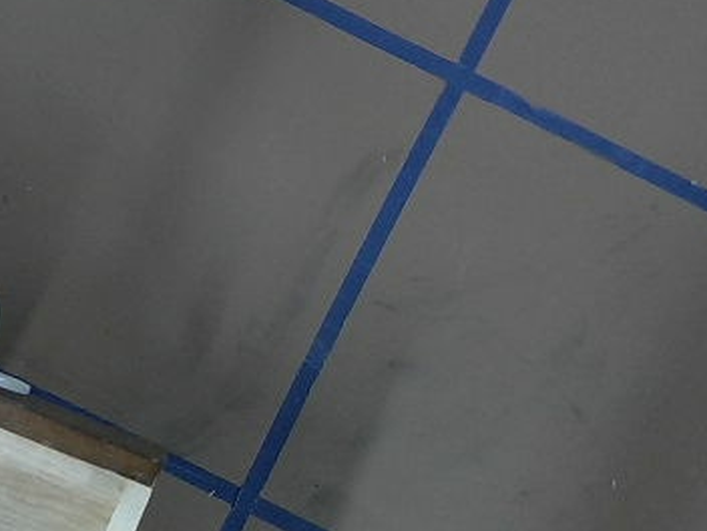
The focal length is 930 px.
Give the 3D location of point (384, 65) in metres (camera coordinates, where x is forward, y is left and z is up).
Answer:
(0.479, -0.015, 0.101)

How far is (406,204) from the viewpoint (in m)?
0.478

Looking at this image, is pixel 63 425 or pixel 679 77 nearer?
pixel 63 425

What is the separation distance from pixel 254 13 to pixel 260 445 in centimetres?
21.9

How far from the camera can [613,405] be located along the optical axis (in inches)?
19.17

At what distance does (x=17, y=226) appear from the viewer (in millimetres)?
458

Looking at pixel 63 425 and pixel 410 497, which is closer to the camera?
pixel 63 425

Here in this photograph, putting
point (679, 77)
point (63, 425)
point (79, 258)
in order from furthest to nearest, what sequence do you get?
point (679, 77) → point (79, 258) → point (63, 425)

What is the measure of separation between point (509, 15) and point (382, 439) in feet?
0.736

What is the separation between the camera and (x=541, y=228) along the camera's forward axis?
0.485 meters

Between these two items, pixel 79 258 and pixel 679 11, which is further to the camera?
pixel 679 11

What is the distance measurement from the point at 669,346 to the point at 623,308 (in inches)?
1.20

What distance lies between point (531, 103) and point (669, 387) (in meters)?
0.160

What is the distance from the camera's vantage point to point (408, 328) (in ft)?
1.565

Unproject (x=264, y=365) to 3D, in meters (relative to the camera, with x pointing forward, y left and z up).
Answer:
(0.469, 0.045, -0.051)

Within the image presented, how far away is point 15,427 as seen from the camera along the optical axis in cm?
28.9

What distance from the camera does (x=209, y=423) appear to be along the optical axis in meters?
0.465

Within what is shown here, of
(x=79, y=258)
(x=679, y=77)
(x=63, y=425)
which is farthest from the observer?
(x=679, y=77)

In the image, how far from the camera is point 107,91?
1.522ft

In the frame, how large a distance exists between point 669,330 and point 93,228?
0.976ft

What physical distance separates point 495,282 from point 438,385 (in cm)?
5.9

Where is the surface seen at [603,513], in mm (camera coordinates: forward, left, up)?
(485, -127, -127)

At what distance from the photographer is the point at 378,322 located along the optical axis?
47.5 centimetres
